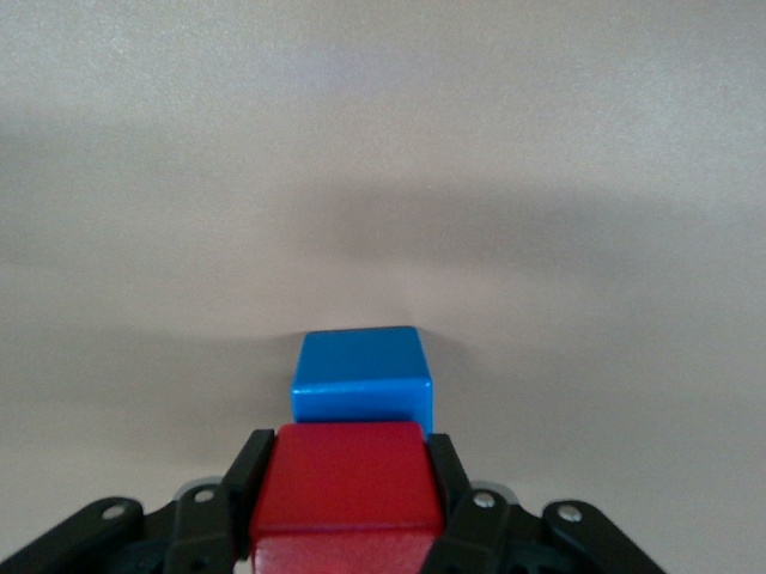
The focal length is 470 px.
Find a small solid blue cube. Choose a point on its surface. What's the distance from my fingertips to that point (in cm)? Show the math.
Where the fingertips would meet: pixel (355, 457), depth ≈ 16.4 cm
Small solid blue cube: pixel (357, 376), depth ≈ 16.4 cm
Forward = object depth − fingertip depth = 16.4 − 16.4 = 0.0 cm
Right of the fingertips ≈ 0.1 cm
Down from the fingertips ≈ -2.9 cm
Distance = √(forward² + right² + down²) = √(0.0² + 0.1² + (-2.9)²) = 2.9 cm
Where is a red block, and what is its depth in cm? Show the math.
Position in the image: (350, 499)
Opposite edges: (260, 498), (437, 498)
Size in the image = 437 − 260 = 177 px
Physical size ≈ 4.8 cm
Depth = focal length × physical size ÷ size in the image = 470 × 4.8 ÷ 177 = 12.7 cm
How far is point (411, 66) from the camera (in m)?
0.170
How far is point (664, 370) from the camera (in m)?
0.215
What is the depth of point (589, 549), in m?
0.096
